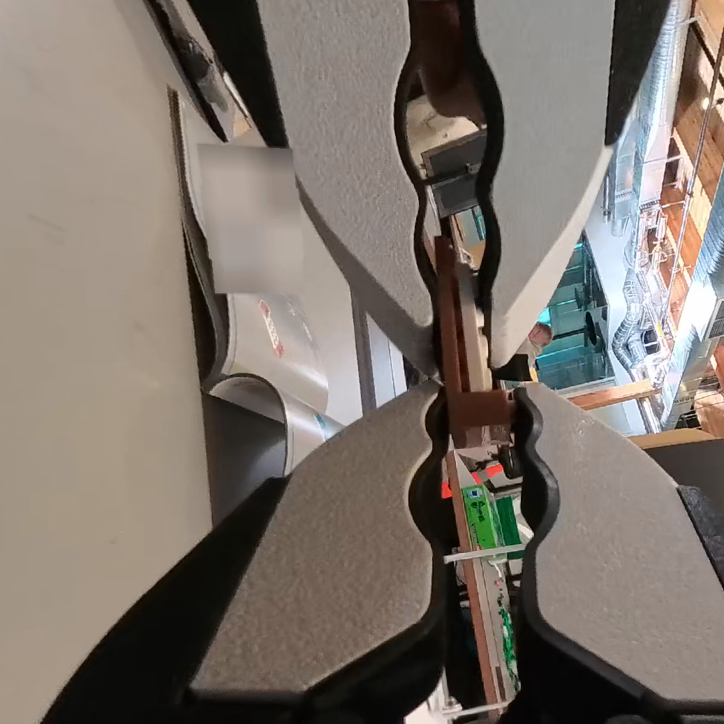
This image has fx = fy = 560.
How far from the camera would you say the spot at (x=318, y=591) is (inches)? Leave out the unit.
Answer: 3.0
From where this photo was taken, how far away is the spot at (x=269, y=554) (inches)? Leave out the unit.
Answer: 3.3
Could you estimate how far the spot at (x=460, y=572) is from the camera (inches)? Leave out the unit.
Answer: 72.3
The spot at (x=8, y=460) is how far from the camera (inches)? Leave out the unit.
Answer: 8.0
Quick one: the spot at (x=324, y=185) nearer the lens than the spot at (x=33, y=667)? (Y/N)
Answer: Y
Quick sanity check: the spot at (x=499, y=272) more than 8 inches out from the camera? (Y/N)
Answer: N
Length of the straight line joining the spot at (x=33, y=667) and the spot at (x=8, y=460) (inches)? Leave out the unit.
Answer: 2.5
